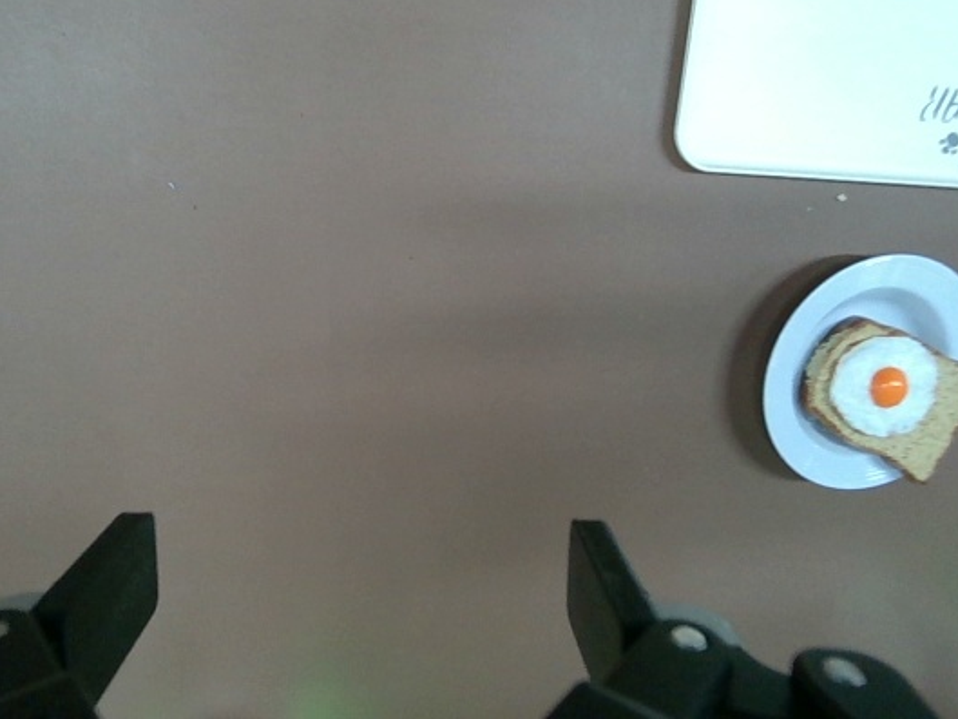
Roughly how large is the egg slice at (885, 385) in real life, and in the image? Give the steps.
Physical span ≈ 8.9 cm
Opposite edges: (835, 373), (934, 397)
Span in pixels = sqrt((934 - 835)^2 + (397 - 373)^2) = 102 px
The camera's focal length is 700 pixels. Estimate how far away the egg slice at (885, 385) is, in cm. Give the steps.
Depth = focal length * physical span / span in pixels = 700 * 8.9 / 102 = 61.1 cm
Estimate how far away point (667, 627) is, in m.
0.109
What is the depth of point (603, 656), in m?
0.122
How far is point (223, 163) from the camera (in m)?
0.522
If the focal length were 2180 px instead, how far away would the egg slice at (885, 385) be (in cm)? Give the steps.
Depth = focal length * physical span / span in pixels = 2180 * 8.9 / 102 = 190.2 cm
